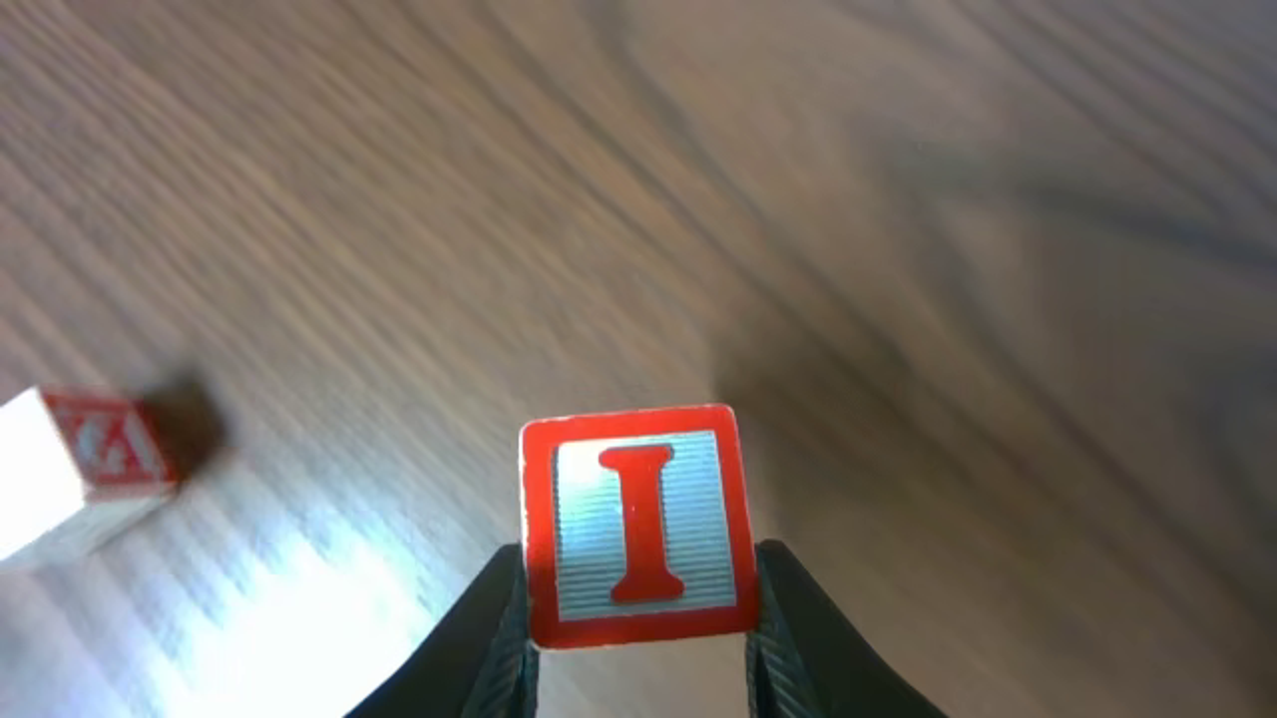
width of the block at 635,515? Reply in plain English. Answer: The block at 635,515 is roughly 3 cm across.
